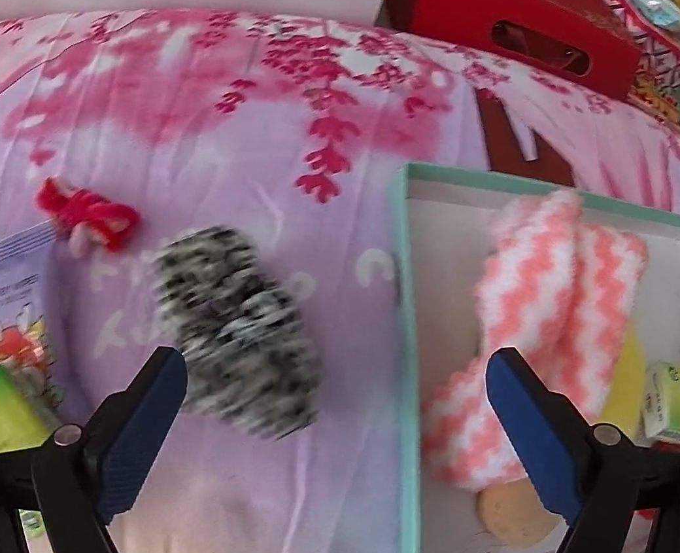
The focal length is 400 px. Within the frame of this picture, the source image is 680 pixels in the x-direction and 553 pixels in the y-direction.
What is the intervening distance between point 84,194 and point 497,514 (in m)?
0.239

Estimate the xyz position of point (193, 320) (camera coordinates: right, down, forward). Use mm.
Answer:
(-54, 17, 142)

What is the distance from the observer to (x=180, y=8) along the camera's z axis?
251mm

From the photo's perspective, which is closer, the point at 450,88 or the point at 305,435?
the point at 305,435

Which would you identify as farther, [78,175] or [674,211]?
[674,211]

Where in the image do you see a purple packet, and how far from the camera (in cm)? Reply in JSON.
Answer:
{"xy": [8, 288], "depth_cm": 13.5}

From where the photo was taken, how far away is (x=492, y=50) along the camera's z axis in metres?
0.353

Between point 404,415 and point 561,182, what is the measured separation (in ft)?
0.651

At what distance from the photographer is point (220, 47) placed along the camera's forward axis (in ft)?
0.764

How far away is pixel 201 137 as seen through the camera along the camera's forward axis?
0.204m

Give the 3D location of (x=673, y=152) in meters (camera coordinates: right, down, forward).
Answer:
(0.367, -0.125, 0.312)

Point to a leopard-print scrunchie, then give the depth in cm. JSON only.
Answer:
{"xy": [238, 328], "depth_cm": 14.8}

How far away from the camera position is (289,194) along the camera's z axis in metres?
0.203

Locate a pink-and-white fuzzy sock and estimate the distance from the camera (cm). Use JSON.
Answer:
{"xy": [544, 315], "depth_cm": 12.4}

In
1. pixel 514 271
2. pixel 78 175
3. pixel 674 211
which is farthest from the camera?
pixel 674 211

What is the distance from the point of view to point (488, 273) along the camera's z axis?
140mm

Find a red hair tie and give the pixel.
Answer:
(87, 211)

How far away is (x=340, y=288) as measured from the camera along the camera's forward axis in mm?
190

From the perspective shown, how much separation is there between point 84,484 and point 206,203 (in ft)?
0.506

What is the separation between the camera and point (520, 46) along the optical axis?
351mm

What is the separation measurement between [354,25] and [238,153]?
165 mm
